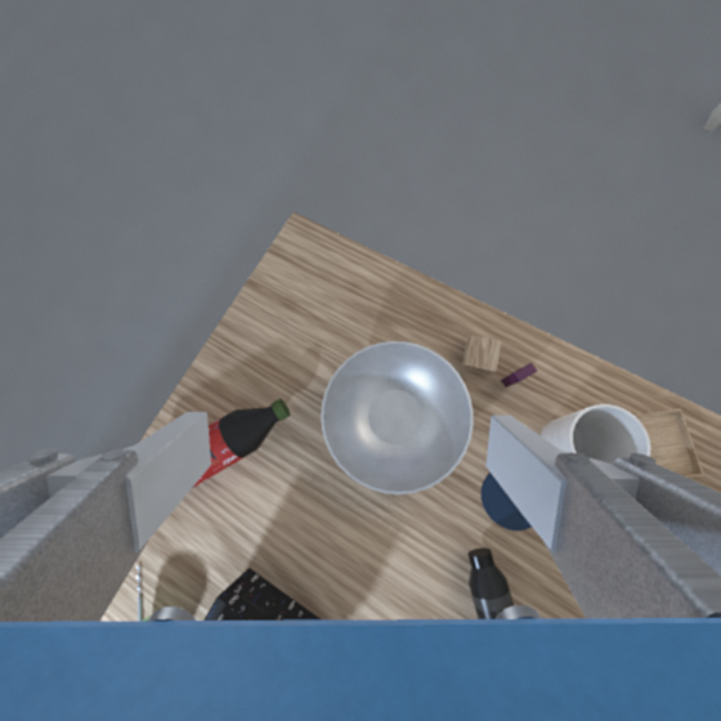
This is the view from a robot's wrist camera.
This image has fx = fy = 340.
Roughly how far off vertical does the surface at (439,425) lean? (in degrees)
50°.
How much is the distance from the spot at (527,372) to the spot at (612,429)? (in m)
0.12 meters.
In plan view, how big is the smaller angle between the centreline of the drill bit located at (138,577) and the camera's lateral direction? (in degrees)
80°.
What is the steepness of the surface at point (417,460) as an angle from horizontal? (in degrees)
43°.
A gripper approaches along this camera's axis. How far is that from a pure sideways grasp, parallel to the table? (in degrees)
76°.
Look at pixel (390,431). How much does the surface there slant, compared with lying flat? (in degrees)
0°.
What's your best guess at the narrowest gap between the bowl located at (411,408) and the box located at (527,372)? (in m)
0.07 meters.
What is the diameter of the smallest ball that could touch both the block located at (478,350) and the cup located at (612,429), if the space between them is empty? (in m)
0.10 meters.
